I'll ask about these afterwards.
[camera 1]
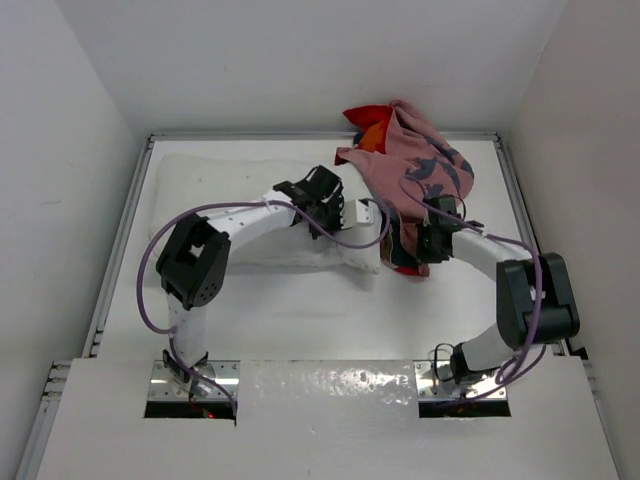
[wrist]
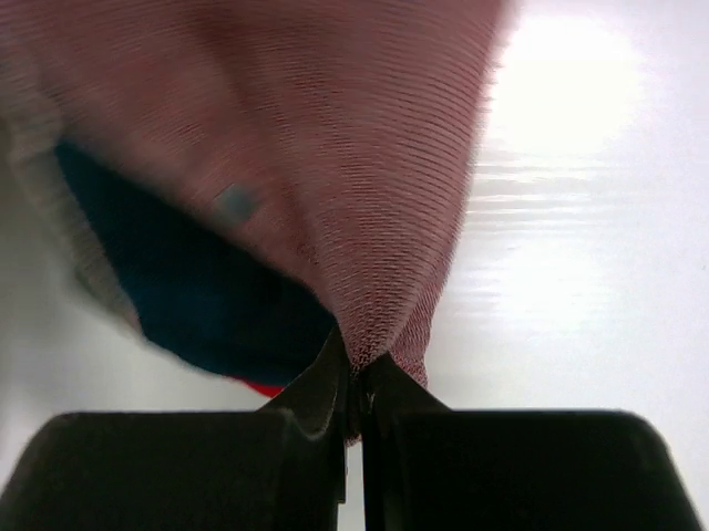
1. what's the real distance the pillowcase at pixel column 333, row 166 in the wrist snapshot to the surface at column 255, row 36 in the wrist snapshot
~4.8 cm
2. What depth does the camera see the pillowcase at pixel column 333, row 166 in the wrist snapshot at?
~13.5 cm
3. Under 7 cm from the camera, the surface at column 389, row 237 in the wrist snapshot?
nope
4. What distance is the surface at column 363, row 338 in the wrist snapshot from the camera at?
~12.5 cm
